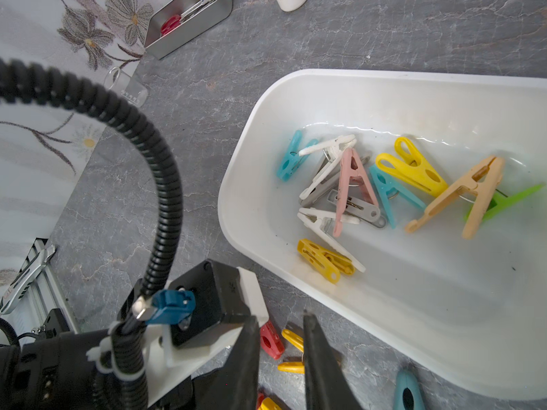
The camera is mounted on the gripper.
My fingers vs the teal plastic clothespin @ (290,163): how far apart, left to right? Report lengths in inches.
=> Right 0.6 inches.
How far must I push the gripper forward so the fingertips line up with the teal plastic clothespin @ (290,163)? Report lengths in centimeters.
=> 18.3 centimeters.
